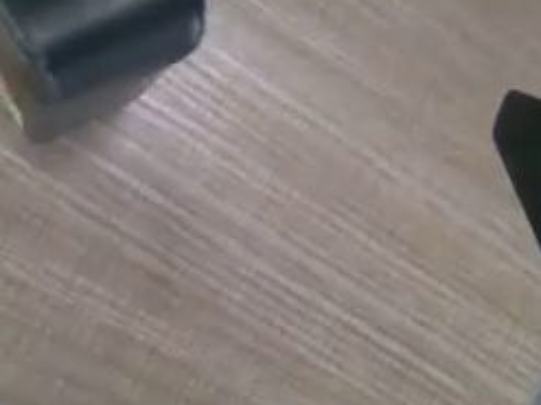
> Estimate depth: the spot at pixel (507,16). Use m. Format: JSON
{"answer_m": 0.268}
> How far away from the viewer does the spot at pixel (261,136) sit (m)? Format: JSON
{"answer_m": 0.232}
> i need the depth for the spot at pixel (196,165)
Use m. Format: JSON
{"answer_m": 0.223}
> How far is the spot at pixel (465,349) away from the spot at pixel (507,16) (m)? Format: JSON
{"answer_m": 0.118}
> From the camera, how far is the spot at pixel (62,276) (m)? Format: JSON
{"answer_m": 0.207}
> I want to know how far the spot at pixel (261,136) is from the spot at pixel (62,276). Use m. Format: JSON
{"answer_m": 0.077}
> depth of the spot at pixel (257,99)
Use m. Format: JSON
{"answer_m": 0.232}
